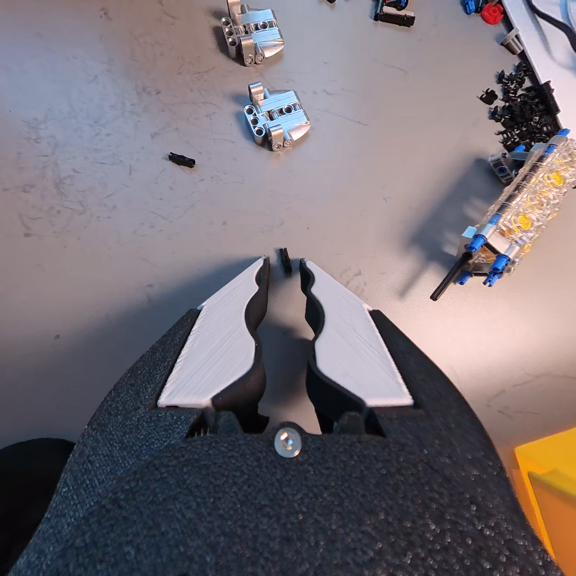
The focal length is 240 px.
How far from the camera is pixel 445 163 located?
171 millimetres

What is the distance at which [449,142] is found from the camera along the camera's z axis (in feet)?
0.568

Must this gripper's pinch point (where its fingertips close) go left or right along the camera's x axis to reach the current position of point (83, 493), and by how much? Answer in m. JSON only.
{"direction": "left", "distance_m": 0.040}

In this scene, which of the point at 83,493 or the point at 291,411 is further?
the point at 291,411

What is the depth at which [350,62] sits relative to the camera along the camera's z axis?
0.577 ft

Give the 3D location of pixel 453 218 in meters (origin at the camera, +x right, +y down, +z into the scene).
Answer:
(0.114, -0.048, 0.166)

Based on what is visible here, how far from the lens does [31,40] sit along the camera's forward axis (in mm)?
162

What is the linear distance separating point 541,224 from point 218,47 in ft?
0.754

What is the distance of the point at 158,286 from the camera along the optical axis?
0.148m

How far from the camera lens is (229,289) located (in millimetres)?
108

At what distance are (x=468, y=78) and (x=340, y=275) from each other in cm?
18.1

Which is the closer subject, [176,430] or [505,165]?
[176,430]

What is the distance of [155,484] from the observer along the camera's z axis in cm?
4.5

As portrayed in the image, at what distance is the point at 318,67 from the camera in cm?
17.4

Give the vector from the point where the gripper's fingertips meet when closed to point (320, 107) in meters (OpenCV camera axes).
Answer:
(0.023, -0.113, 0.017)

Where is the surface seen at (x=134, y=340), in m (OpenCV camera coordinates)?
(-0.091, 0.031, 0.144)

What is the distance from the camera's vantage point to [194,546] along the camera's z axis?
3.9 centimetres

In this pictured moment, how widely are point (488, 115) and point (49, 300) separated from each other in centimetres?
32.1

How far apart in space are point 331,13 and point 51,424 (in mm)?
328

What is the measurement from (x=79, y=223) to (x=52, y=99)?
0.087 meters

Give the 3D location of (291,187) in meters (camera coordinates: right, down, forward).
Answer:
(0.002, -0.067, 0.162)

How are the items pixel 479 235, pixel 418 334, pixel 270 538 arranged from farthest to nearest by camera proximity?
pixel 418 334 > pixel 479 235 > pixel 270 538

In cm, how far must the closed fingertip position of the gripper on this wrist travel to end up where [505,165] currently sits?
16.0

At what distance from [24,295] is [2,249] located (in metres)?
0.031

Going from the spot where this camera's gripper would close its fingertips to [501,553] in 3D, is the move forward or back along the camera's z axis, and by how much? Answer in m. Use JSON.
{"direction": "back", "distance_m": 0.114}

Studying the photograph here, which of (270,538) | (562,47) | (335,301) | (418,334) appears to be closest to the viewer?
(270,538)

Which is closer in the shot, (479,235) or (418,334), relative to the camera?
(479,235)
